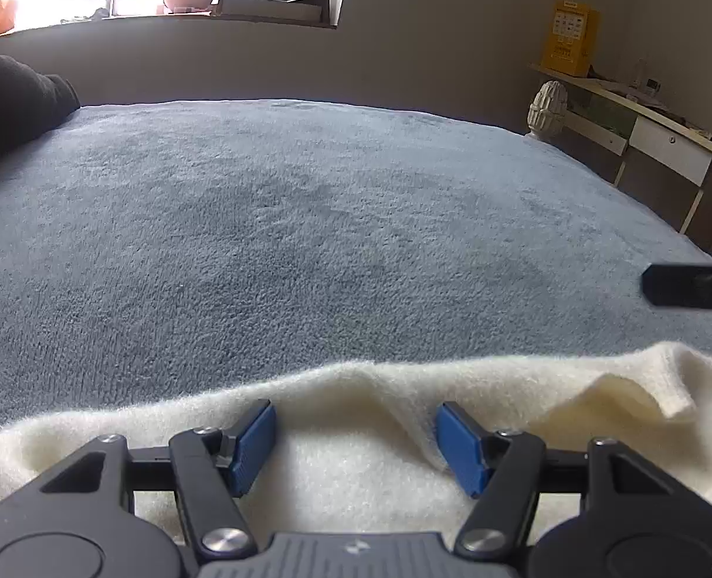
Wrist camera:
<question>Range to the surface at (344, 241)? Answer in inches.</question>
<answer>Roughly 11.1 in</answer>
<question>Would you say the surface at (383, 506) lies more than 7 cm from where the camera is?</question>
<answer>Yep</answer>
